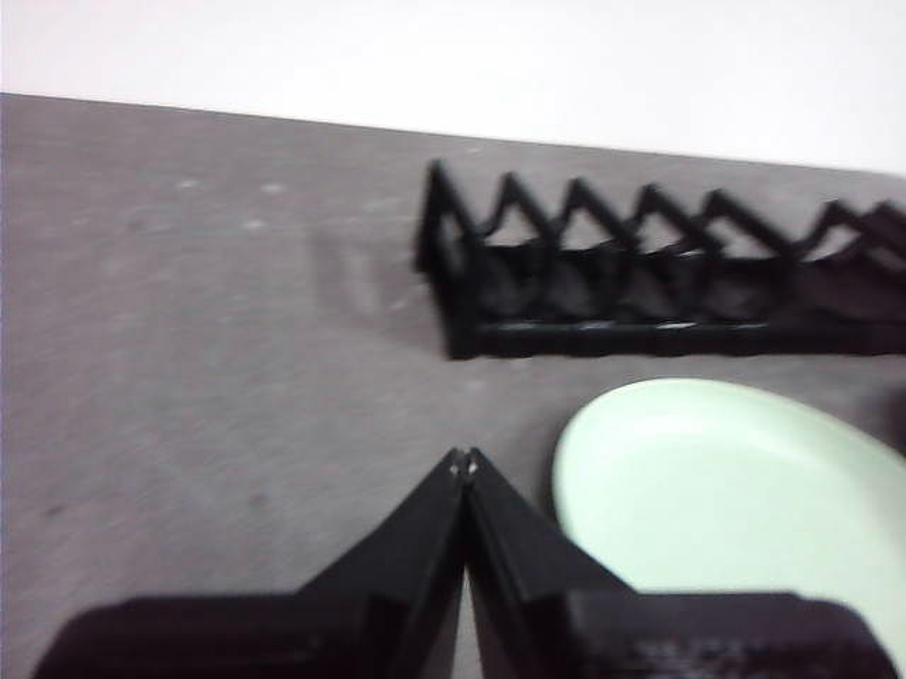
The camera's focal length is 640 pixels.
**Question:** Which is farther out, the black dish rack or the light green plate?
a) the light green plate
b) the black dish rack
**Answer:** b) the black dish rack

